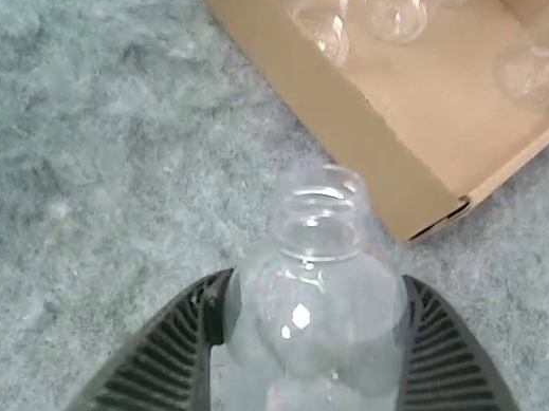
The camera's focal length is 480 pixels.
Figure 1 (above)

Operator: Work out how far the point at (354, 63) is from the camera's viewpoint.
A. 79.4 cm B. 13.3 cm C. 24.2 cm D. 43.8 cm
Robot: C
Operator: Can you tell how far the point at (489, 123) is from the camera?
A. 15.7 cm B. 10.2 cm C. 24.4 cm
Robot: C
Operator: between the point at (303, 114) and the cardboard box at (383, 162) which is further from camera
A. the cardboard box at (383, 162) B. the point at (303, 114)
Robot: B
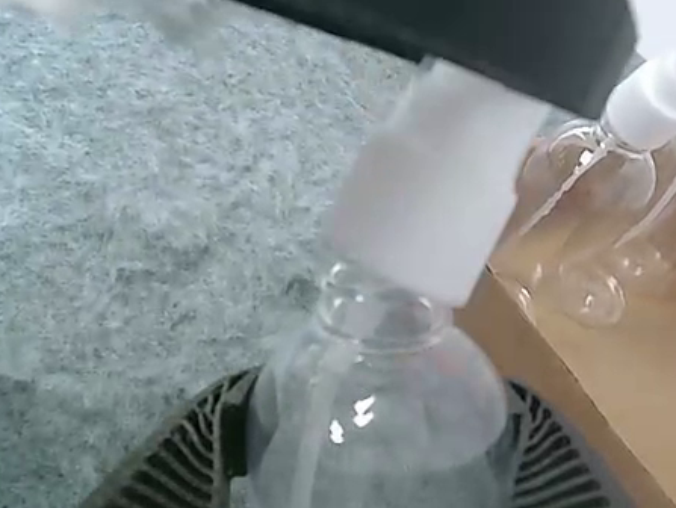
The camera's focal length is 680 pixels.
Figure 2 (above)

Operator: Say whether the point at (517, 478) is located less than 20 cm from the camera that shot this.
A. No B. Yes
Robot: B
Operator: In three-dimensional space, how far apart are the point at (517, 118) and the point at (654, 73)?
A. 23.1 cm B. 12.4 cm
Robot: B
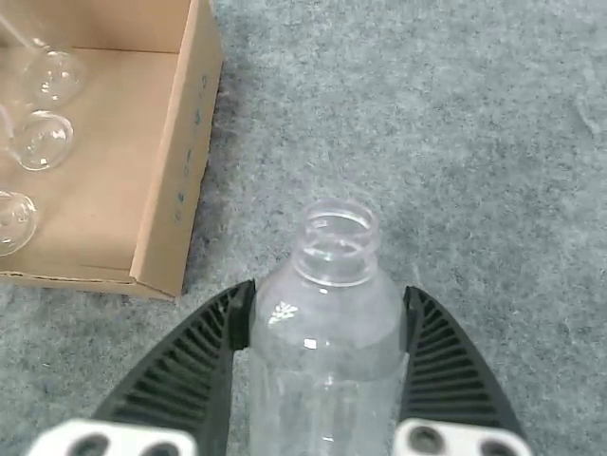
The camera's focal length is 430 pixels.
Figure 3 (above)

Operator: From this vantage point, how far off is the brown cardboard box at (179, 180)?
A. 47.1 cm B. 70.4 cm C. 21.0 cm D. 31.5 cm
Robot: C
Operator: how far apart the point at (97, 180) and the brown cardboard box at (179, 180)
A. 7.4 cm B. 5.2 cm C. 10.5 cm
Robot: A
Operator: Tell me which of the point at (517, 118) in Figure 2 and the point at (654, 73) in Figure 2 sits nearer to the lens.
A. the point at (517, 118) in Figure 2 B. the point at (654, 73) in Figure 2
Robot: A
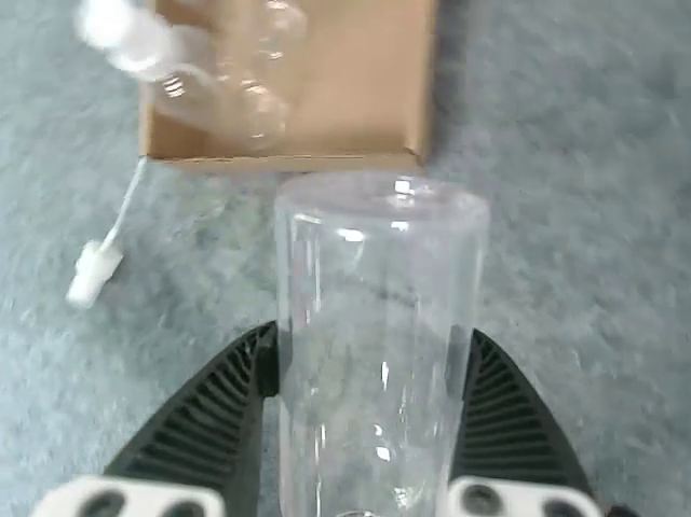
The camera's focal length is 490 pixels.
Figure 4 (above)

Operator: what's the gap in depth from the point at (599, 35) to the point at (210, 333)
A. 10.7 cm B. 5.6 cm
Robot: B
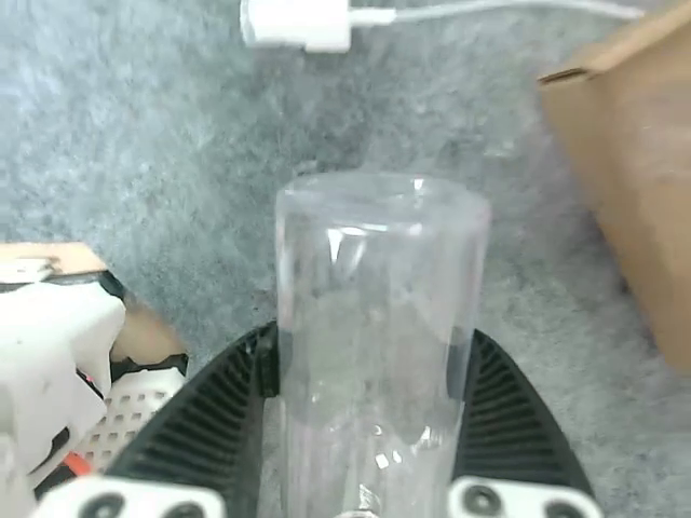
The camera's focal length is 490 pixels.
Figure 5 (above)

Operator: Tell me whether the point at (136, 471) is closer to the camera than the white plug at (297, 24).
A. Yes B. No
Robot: A
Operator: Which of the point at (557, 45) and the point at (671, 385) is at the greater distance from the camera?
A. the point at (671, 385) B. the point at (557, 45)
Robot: A
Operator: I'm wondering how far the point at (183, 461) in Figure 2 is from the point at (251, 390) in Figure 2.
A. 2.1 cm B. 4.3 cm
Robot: A
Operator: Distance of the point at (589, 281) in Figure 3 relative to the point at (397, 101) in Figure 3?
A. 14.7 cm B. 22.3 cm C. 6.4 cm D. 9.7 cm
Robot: A
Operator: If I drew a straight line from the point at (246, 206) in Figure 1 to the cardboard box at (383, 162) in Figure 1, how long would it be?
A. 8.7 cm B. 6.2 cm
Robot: B
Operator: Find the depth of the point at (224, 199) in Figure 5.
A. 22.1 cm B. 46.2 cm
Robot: A
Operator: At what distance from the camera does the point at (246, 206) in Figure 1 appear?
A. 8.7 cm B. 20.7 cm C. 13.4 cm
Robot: B
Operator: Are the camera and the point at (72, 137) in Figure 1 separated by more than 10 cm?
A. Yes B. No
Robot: A
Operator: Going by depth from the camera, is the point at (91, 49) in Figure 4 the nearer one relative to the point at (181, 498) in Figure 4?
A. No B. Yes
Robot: A
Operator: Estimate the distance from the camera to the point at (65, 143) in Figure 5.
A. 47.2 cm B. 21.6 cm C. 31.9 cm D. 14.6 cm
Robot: B
